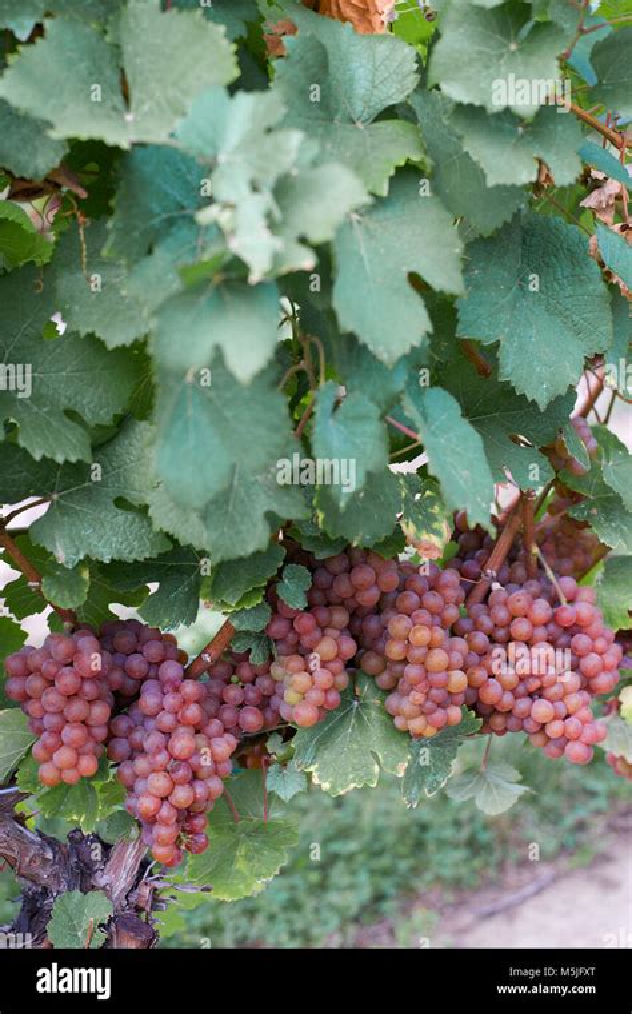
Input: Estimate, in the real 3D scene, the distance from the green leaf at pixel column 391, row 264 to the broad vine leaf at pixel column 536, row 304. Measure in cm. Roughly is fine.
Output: 17 cm
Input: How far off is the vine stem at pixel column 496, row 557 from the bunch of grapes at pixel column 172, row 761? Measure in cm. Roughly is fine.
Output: 30 cm
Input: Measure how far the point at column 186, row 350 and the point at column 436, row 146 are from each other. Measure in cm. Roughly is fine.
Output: 26 cm
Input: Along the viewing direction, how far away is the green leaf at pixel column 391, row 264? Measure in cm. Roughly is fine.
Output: 109 cm
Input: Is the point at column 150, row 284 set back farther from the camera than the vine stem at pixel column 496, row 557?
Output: no
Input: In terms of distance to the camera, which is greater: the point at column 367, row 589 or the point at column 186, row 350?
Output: the point at column 367, row 589
